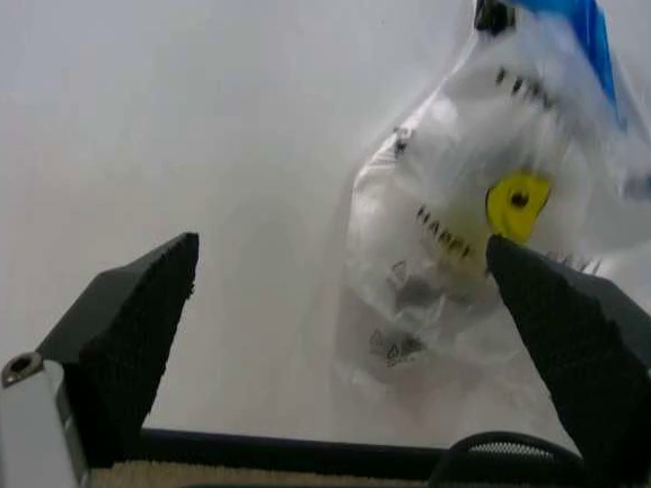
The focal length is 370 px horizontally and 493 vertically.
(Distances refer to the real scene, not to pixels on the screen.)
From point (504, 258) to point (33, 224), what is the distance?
0.593 meters

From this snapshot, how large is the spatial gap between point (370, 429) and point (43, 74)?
22.33 inches

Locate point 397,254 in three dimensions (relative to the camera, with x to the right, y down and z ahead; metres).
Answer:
(0.091, 0.010, 0.469)

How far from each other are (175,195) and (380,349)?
1.041 feet

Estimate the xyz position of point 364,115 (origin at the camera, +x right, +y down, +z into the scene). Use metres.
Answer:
(0.050, -0.123, 0.471)

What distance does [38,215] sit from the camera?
19.10 inches

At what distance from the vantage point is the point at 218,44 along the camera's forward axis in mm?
441

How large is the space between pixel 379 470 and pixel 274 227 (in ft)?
1.020

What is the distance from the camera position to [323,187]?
492 millimetres

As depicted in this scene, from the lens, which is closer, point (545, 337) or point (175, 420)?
point (545, 337)

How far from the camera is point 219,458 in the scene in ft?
1.751

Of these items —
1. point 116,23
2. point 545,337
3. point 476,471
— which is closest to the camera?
point 545,337

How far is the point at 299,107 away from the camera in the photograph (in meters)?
0.465

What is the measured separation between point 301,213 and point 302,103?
109 millimetres

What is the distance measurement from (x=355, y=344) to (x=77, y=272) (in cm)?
40.3

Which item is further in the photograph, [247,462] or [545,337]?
[247,462]

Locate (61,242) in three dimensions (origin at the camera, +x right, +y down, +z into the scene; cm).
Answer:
(-37.0, -0.1, 49.6)

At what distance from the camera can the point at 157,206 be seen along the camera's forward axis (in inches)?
19.24

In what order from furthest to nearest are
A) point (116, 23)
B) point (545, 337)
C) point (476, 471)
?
point (476, 471), point (116, 23), point (545, 337)

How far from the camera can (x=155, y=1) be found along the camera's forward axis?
425 millimetres

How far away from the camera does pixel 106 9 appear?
424 millimetres

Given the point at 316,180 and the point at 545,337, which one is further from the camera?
the point at 316,180

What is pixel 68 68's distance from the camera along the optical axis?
43.8 centimetres
